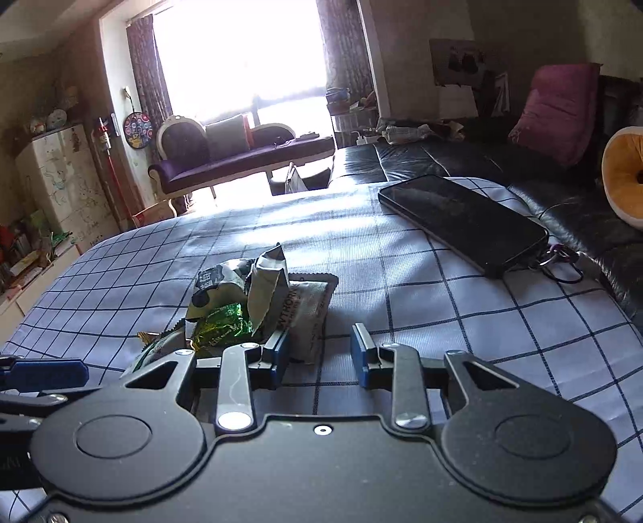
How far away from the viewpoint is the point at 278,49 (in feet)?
7.252

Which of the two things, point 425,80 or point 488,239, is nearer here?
point 488,239

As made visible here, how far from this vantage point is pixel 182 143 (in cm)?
236.0

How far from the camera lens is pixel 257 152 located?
7.650 ft

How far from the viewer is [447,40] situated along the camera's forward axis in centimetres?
155.9

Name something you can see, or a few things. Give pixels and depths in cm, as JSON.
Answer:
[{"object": "phone", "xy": [461, 221], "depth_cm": 22.1}, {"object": "tablecloth", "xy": [482, 322], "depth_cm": 15.0}, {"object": "black sofa", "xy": [422, 157], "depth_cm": 128.4}]

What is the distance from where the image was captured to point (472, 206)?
234 mm

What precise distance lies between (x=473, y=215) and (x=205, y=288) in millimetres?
213

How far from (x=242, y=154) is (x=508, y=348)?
260.0cm

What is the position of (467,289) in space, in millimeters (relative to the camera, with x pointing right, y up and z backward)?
(90, -17, -174)

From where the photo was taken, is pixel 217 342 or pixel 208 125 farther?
pixel 208 125

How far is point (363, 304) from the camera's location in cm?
18.5

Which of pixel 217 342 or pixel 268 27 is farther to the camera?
pixel 268 27

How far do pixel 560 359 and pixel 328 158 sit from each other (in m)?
2.397

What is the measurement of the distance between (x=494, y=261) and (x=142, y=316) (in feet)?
0.896

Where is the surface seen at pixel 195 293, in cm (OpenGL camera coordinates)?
(-8.8, -2.1, -19.1)

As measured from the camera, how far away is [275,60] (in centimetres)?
227.4

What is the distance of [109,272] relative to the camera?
0.300 m
